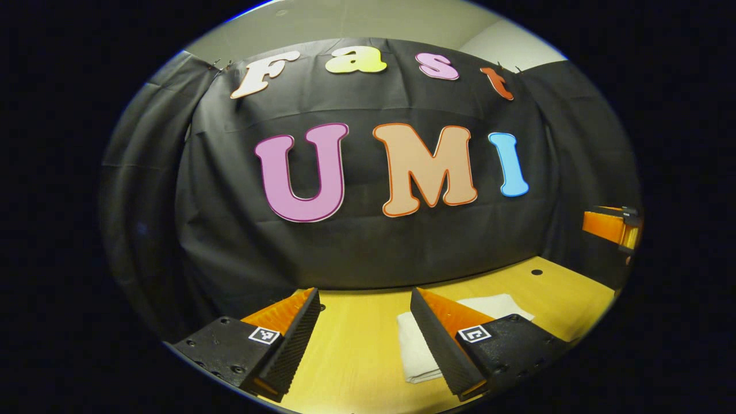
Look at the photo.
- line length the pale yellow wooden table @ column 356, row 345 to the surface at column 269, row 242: 441 millimeters
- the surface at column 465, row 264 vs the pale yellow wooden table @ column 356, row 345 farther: the surface at column 465, row 264
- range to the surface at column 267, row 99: 460 millimeters
